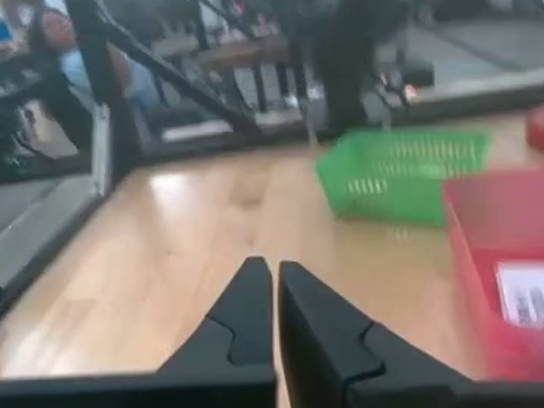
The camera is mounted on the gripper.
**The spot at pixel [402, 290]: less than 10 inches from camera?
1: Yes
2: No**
2

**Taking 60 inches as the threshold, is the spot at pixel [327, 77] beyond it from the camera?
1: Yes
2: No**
2

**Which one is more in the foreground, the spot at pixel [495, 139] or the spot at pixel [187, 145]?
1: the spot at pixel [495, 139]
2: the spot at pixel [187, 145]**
1

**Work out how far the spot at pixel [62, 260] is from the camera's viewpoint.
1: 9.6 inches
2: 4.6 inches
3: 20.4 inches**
3

